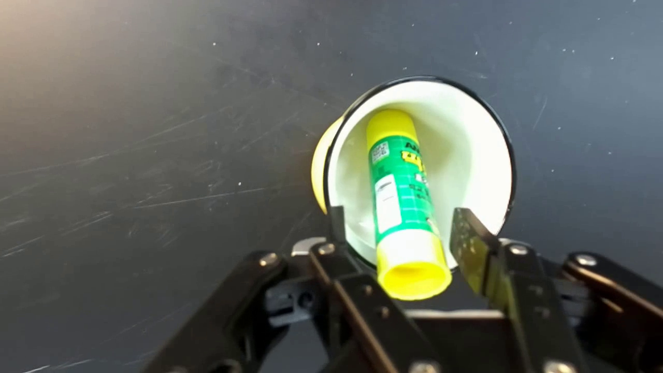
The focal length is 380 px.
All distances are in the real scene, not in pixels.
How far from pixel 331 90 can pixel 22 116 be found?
0.602 feet

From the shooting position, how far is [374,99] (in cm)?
17.2

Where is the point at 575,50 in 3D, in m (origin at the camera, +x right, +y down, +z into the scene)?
(0.178, -0.102, 0.280)

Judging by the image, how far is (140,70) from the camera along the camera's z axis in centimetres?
23.0

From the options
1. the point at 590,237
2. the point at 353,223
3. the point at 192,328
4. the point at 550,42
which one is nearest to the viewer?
the point at 192,328

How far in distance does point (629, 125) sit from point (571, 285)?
25.1cm

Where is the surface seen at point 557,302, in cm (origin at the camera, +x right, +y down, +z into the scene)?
(5.4, 2.8, 9.3)

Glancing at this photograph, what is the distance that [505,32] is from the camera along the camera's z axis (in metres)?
0.269

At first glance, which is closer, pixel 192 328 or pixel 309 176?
pixel 192 328

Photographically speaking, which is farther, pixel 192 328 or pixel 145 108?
pixel 145 108

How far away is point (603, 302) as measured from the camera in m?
0.110

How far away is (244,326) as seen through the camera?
0.093 metres

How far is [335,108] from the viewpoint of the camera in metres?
0.253

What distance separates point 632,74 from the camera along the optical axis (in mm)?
291

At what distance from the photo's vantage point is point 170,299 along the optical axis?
24.5 centimetres

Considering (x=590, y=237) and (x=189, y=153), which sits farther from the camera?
(x=590, y=237)

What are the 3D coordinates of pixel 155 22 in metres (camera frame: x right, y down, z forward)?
(-0.107, -0.100, 0.229)

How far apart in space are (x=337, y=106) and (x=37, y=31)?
0.180 metres

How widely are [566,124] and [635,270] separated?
137 mm

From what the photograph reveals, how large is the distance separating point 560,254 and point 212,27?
0.298 meters

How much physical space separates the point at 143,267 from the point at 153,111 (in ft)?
0.322

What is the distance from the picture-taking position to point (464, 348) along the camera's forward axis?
0.281 feet

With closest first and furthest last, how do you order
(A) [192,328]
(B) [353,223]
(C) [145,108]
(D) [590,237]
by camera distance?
(A) [192,328] < (B) [353,223] < (C) [145,108] < (D) [590,237]
